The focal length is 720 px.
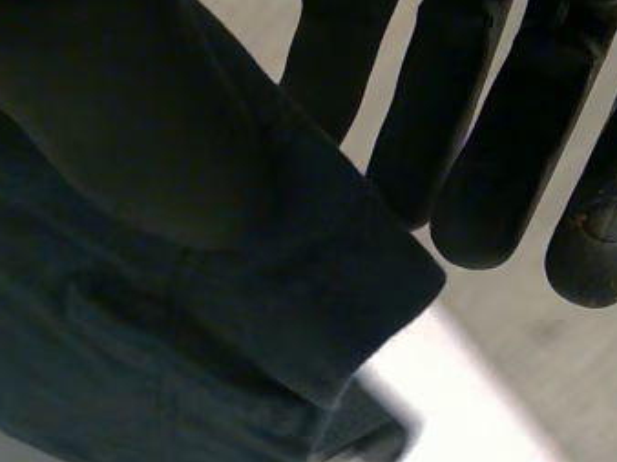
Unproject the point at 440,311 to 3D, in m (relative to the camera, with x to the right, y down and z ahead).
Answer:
(0.129, 0.078, 0.690)

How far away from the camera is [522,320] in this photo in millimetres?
659

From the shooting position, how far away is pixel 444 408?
0.55 metres

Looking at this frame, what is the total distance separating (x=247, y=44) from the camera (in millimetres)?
819

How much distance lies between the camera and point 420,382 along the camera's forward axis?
559mm

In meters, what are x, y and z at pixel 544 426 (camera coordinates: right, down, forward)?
(0.222, 0.183, 0.648)

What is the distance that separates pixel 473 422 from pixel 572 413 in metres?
0.12

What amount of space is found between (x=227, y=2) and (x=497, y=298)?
0.45m

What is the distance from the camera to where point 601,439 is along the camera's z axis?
621mm

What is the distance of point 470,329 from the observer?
0.69 meters

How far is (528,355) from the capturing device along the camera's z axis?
2.155ft

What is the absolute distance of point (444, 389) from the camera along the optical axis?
1.896ft

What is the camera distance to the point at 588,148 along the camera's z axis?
62.8 cm

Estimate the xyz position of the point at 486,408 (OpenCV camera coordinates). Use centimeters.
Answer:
(15.6, 15.5, 61.0)
